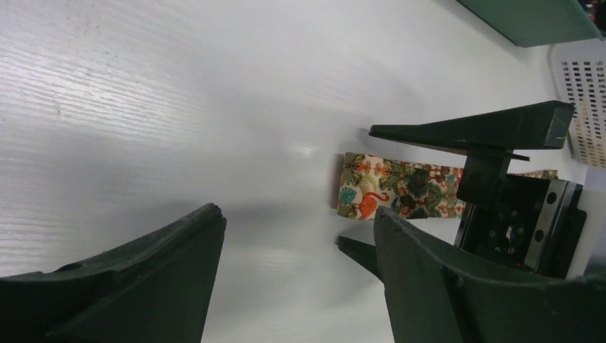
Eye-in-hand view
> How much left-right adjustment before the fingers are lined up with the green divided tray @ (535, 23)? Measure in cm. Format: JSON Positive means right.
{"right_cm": 24.9}
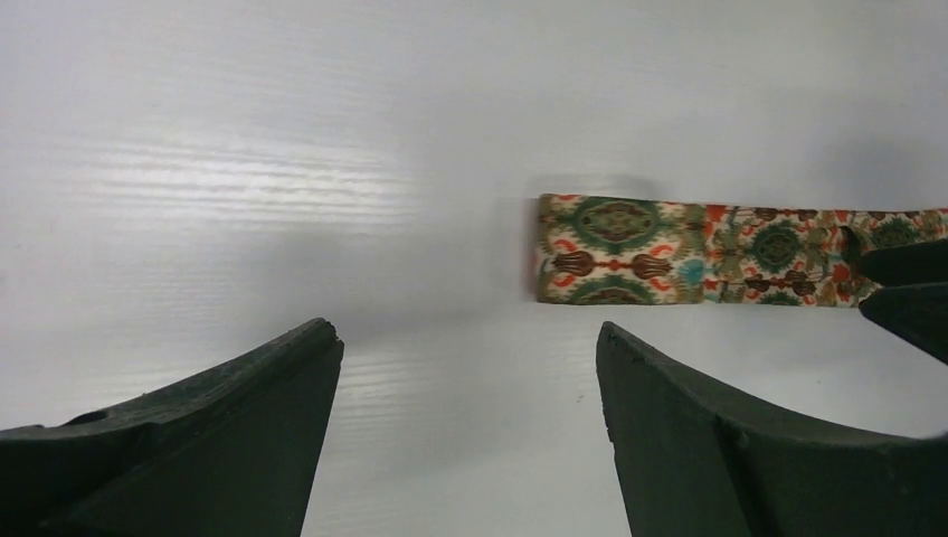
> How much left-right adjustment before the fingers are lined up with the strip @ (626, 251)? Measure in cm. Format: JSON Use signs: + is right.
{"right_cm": 7.0}
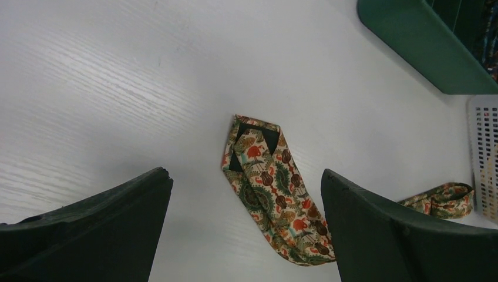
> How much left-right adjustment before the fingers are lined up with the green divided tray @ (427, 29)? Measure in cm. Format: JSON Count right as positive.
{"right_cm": 21.4}
